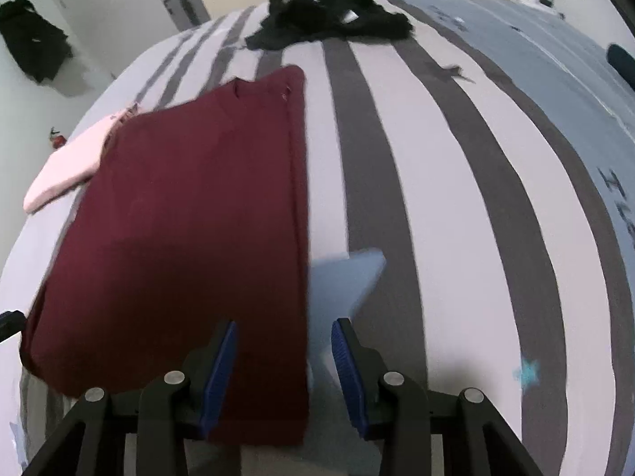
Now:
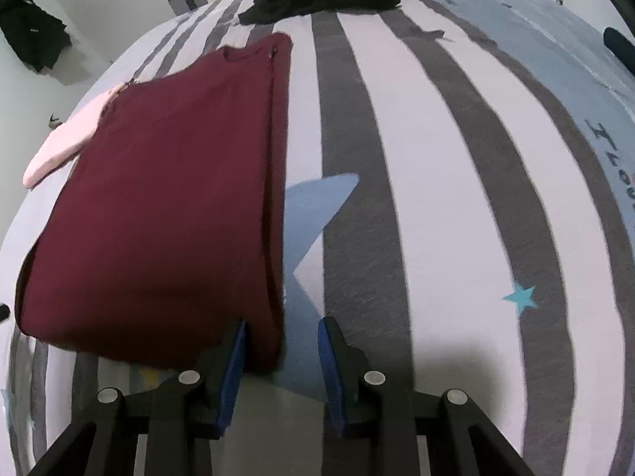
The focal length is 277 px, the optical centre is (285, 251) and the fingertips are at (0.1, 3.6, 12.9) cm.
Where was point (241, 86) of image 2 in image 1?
[253, 129]
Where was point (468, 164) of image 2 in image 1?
[490, 239]
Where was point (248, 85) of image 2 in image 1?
[261, 128]
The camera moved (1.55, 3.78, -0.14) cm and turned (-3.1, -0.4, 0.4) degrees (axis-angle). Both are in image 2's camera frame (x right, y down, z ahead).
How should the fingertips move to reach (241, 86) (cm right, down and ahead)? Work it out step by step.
Same point in image 1: (253, 129)
Lens distortion: too large to triangulate
Estimated depth ≈ 22.8 cm
Right of the camera ≈ -4.2 cm
Down from the camera ≈ -15.7 cm
Offset = (right, down, depth) - fingertips = (-4.2, -15.7, 22.8) - (0.1, 3.6, 12.9) = (-4.3, -19.3, 9.9) cm
Is that point where the fingertips would close? no
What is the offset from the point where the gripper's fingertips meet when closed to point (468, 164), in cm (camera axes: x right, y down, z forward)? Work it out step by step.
Same point in image 1: (490, 239)
Lens distortion: too large to triangulate
Estimated depth ≈ 13.8 cm
Right of the camera ≈ 11.4 cm
Down from the camera ≈ -5.4 cm
Offset = (right, down, depth) - fingertips = (11.4, -5.4, 13.8) - (0.1, 3.6, 12.9) = (11.3, -9.0, 0.9) cm
Is that point where the fingertips would close? no
